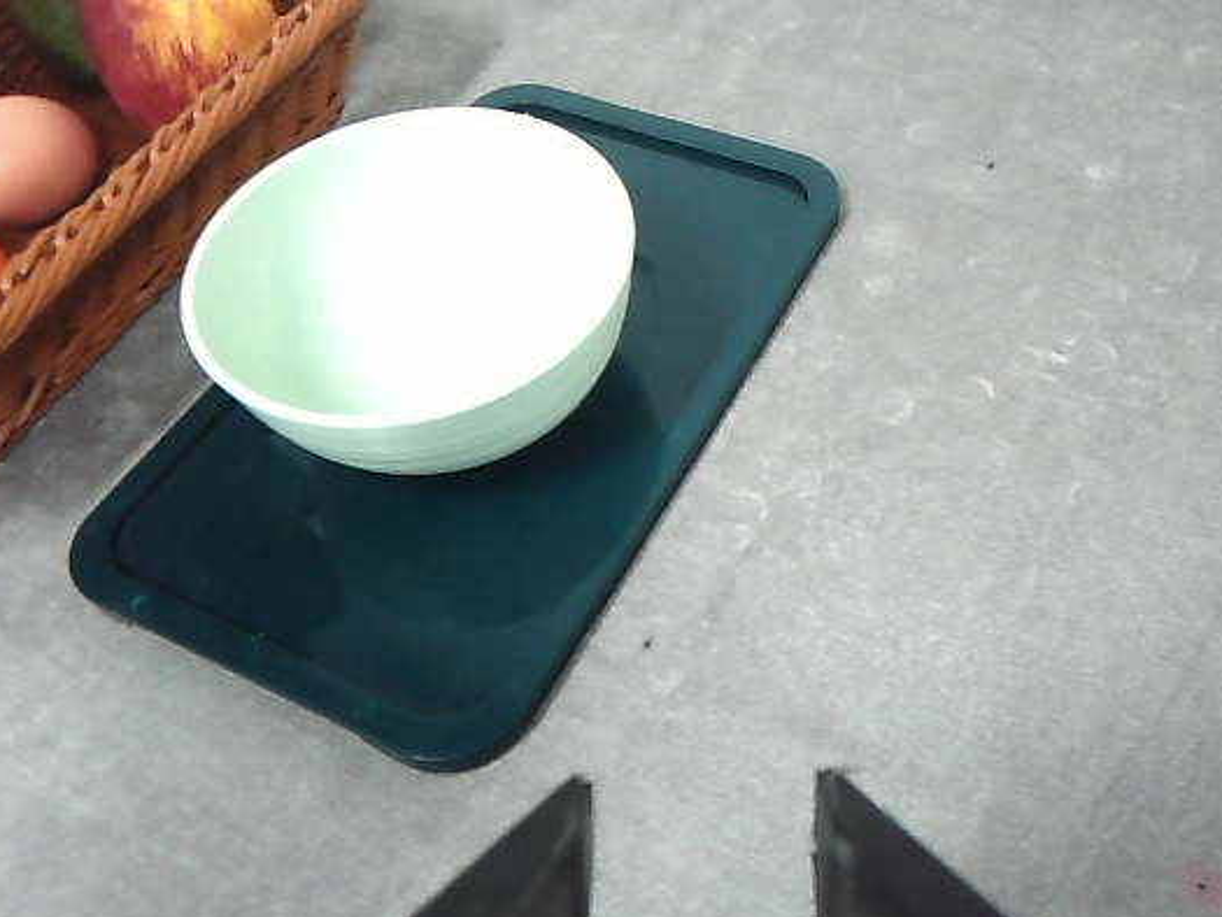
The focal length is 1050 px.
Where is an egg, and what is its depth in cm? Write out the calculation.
Pixel: (15, 157)
Edge pixels: (17, 96), (17, 224)
Apparent size = 224 - 96 = 128 px
True size: about 4.7 cm
Distance from the camera = focal length * true size / apparent size = 1050 * 4.7 / 128 = 38.6 cm
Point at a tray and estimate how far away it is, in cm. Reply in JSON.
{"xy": [413, 606], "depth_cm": 31.5}
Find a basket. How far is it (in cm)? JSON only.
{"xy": [91, 268], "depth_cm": 35.1}
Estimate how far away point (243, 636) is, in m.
0.310
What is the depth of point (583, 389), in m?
0.315
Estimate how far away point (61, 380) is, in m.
0.368
